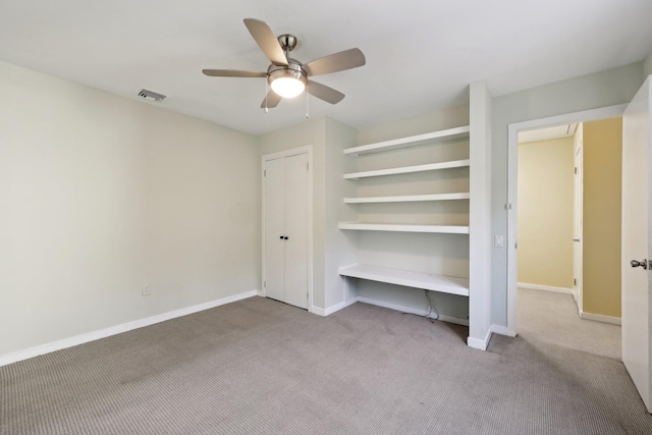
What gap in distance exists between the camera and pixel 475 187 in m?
2.59

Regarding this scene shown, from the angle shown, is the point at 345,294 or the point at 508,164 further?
the point at 345,294

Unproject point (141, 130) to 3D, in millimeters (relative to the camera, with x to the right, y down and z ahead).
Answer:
(-2084, -976, 3066)

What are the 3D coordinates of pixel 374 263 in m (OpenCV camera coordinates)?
(0.68, 0.65, 3.84)

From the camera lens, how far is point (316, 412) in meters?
1.76

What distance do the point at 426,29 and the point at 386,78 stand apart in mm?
683

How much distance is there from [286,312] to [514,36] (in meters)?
3.53

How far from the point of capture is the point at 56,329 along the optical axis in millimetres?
2533

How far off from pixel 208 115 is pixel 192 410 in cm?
311

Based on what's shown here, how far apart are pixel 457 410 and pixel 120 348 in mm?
2910

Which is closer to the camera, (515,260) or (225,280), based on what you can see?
(515,260)

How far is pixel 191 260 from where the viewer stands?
3523 millimetres

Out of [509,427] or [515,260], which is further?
[515,260]

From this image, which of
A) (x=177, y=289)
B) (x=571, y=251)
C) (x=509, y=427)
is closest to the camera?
(x=509, y=427)

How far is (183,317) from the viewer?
11.1 ft

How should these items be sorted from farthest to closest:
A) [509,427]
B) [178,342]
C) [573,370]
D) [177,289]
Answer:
[177,289]
[178,342]
[573,370]
[509,427]

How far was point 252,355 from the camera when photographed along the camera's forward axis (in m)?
2.47

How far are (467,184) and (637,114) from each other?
1.38m

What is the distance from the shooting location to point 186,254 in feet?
11.4

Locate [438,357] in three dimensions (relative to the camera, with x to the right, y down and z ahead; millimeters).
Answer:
(1010, 1253, 2441)

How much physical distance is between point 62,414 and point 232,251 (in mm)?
2406

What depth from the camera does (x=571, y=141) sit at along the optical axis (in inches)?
173

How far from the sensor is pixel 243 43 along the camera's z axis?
1.98 metres
